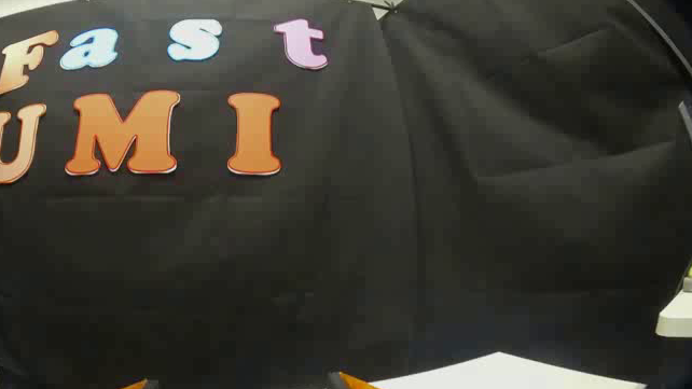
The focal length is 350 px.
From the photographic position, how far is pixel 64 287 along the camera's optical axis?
0.893 m

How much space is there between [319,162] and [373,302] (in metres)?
0.598

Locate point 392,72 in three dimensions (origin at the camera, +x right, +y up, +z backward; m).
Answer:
(0.232, 0.596, -1.407)

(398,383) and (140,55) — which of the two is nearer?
(398,383)

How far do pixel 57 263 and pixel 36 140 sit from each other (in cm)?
58.3

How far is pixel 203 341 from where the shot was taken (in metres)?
1.012

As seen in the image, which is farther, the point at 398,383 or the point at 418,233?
the point at 418,233

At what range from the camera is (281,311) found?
3.614ft

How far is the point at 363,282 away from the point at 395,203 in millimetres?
345

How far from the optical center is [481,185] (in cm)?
110.8

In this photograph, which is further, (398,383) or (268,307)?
(268,307)

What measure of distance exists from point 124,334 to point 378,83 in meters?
1.484

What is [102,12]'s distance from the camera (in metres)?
1.103

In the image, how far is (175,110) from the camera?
1126mm

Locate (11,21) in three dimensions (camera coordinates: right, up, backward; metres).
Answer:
(-1.564, 1.184, -0.912)

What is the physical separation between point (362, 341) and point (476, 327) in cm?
42.0

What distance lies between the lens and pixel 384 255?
1.222 meters

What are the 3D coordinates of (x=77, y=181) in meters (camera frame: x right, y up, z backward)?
(-0.942, 0.085, -0.971)

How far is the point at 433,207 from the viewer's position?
1.247m

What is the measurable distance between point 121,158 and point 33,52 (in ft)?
2.795

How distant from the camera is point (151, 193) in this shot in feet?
3.433
